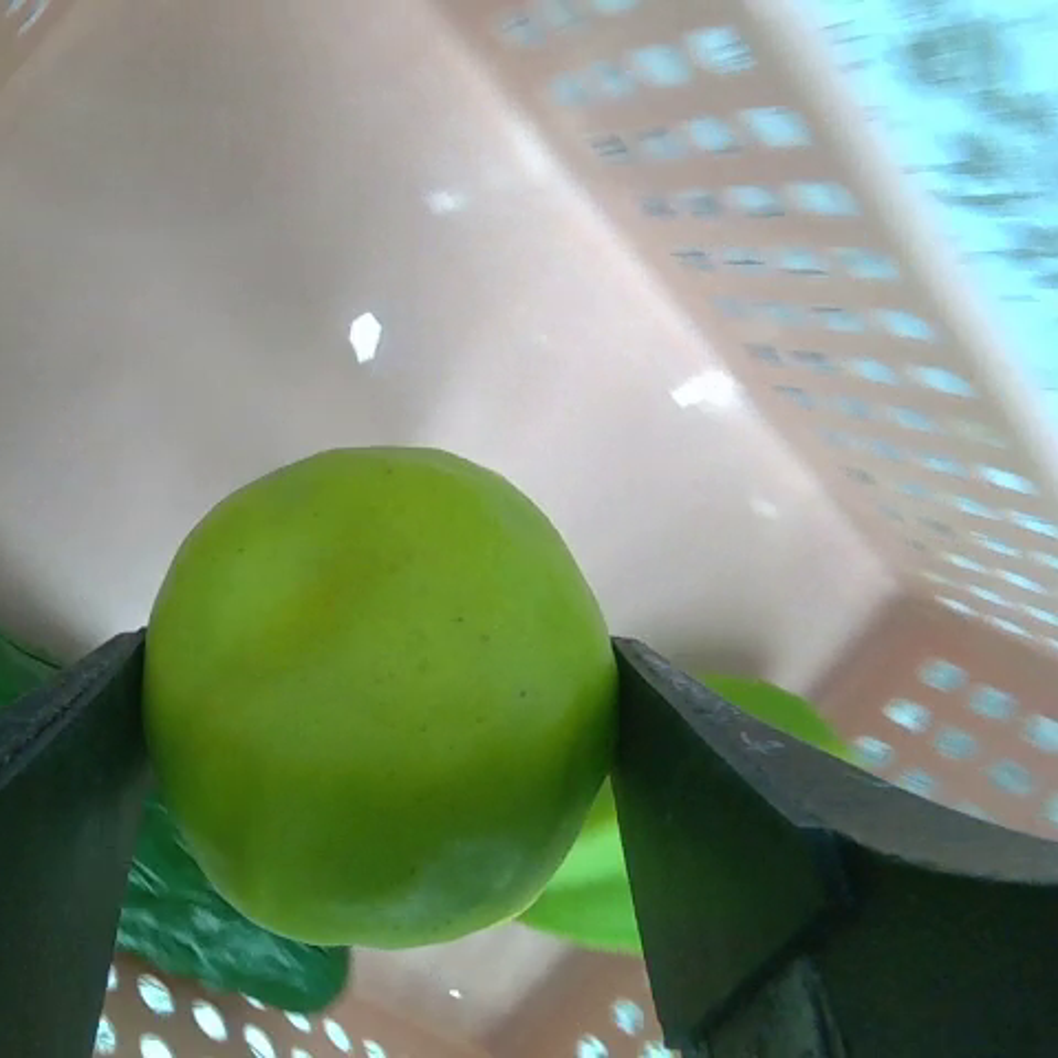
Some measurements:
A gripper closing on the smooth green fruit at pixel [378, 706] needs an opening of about 6 centimetres.
